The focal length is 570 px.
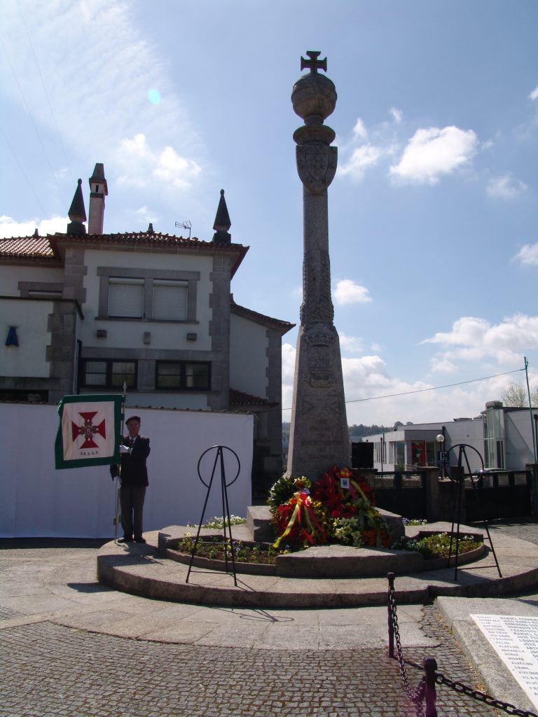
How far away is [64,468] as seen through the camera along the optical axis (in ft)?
28.7

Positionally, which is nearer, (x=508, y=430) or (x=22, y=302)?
(x=22, y=302)

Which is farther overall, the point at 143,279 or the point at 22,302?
the point at 143,279

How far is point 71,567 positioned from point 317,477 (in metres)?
3.69

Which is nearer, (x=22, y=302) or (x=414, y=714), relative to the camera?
(x=414, y=714)

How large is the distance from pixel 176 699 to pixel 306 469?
17.0 feet

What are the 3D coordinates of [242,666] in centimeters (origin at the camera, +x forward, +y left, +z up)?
(406, 19, -218)

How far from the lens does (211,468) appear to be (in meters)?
11.6

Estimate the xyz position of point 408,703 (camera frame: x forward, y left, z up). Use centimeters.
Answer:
(348, -84, -209)

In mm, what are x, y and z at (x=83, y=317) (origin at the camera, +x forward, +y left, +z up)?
(18891, 6089, 1347)

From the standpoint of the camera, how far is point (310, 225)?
9.22 m

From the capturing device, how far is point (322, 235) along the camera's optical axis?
9.18m

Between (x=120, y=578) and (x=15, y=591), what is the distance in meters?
1.20

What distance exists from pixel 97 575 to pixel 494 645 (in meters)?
4.78

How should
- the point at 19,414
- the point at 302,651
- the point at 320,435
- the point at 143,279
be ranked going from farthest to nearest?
the point at 143,279 > the point at 19,414 > the point at 320,435 > the point at 302,651

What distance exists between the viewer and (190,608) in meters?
5.60

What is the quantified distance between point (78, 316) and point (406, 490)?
438 inches

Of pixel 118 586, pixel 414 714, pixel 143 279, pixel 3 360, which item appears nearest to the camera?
pixel 414 714

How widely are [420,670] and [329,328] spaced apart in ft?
18.7

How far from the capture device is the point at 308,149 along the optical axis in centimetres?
934

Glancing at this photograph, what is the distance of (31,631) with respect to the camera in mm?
4938

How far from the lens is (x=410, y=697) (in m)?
3.45

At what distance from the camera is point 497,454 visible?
37906 millimetres
